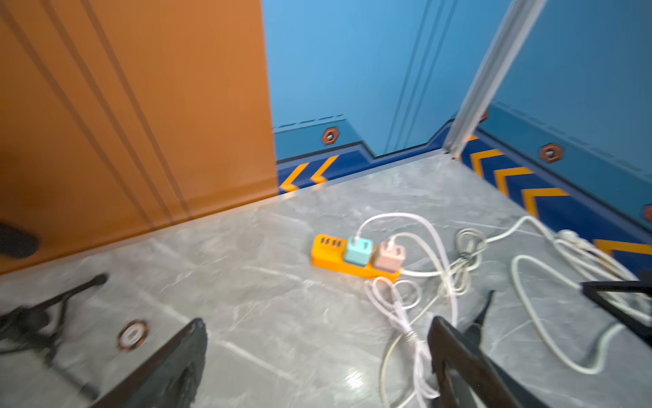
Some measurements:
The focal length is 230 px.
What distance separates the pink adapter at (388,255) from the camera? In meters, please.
The pink adapter at (388,255) sits about 0.362 m away.
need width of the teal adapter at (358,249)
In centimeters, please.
4.1 cm
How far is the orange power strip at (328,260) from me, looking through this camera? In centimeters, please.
The camera is 40.7 cm from the orange power strip at (328,260).
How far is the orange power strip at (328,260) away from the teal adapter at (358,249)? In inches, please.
The distance is about 2.6 in.
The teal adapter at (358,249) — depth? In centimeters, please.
I'd estimate 37.1 cm.
